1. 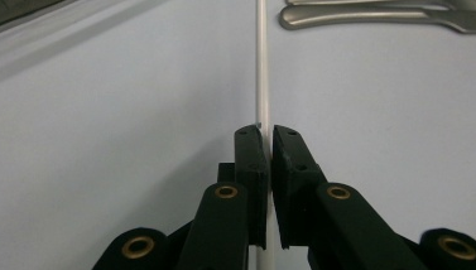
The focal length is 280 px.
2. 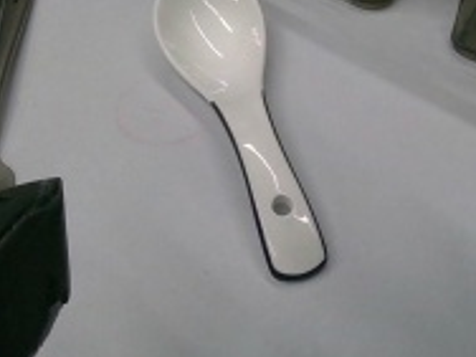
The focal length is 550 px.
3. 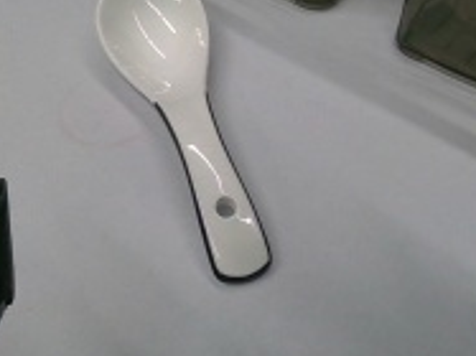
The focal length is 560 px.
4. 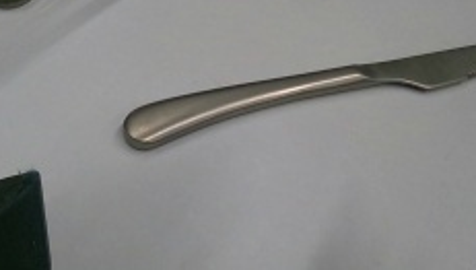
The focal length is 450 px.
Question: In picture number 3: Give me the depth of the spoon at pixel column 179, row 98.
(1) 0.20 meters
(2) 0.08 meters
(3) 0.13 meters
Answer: (1)

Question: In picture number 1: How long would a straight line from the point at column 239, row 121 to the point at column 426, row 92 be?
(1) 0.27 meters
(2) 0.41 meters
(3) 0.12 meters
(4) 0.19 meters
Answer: (3)

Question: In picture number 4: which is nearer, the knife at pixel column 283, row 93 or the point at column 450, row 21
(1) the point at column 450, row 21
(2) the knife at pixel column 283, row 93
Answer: (2)

